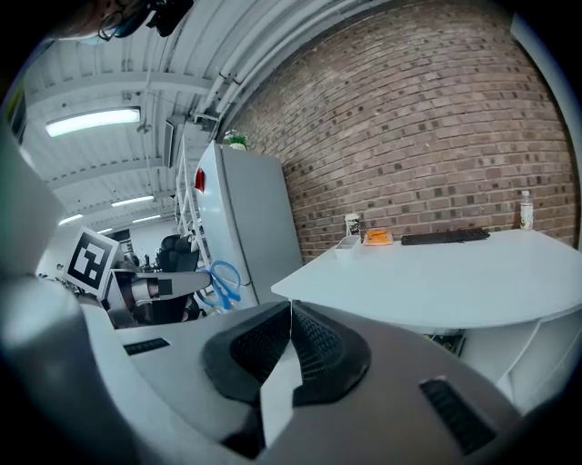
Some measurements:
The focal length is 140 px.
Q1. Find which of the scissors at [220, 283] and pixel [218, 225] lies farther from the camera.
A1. pixel [218, 225]

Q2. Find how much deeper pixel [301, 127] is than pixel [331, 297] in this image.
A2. 0.517 m

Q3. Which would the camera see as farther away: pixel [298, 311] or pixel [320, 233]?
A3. pixel [320, 233]

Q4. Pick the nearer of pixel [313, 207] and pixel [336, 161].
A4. pixel [336, 161]

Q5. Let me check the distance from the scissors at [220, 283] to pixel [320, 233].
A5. 0.881 m

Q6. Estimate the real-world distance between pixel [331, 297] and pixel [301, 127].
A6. 1.120 m

